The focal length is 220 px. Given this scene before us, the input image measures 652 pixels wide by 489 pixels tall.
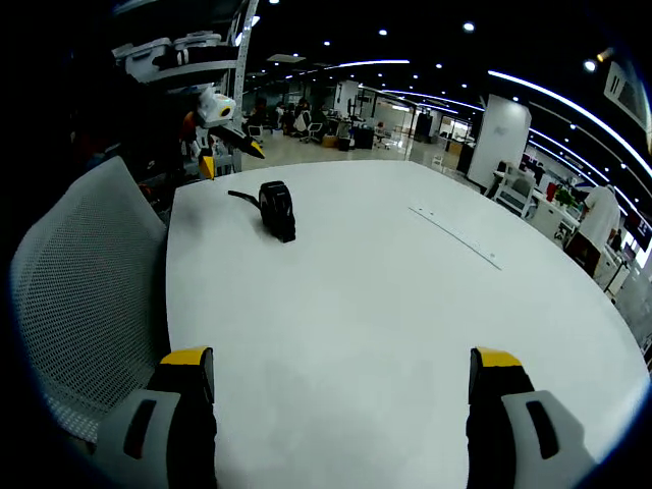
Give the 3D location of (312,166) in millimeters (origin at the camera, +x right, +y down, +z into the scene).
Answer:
(-83, -316, 773)

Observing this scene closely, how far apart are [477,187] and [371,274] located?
5446 millimetres

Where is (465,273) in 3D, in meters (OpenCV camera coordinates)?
(0.255, 0.046, 0.365)

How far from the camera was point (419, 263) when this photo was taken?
0.37 meters

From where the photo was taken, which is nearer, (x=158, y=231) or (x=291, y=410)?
(x=291, y=410)

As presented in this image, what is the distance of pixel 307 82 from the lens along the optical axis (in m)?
5.20

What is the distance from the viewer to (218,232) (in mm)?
377

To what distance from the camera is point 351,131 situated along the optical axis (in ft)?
14.86

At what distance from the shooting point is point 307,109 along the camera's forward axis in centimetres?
483.3

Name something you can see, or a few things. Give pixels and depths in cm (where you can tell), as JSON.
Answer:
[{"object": "tape measure", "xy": [277, 209], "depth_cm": 35.4}, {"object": "mesh chair", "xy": [83, 276]}]

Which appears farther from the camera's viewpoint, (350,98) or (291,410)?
(350,98)

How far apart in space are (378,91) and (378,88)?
0.39 meters

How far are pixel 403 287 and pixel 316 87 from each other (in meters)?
7.14

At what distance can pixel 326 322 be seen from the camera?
0.26 metres

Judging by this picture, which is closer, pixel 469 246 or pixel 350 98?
pixel 469 246

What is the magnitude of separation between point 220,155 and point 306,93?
603.6 cm

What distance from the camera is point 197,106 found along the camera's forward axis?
0.914 feet

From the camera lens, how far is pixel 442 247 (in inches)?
16.90
